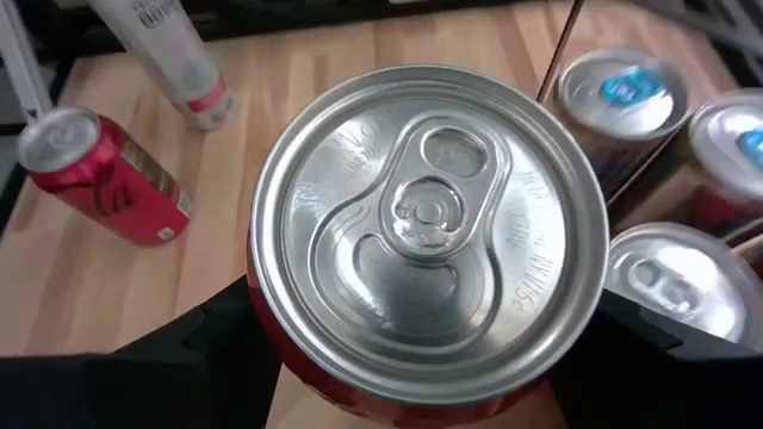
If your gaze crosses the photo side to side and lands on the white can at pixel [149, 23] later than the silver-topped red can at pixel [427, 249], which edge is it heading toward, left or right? left
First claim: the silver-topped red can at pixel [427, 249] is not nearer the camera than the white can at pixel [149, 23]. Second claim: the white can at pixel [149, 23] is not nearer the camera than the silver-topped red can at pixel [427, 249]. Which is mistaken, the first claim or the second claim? the first claim
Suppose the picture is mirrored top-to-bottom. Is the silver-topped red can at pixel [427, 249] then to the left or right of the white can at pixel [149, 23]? right
